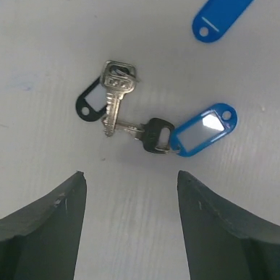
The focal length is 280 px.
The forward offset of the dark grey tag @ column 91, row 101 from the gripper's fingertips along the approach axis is 71 millimeters.
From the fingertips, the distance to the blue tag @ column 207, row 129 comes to 73 millimeters.
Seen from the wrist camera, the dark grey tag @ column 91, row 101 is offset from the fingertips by 29 millimeters left.
